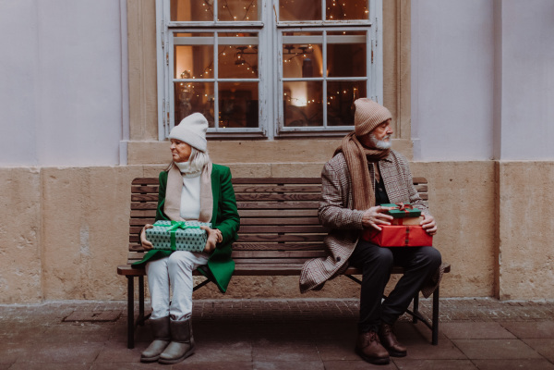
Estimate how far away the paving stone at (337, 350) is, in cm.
443.4
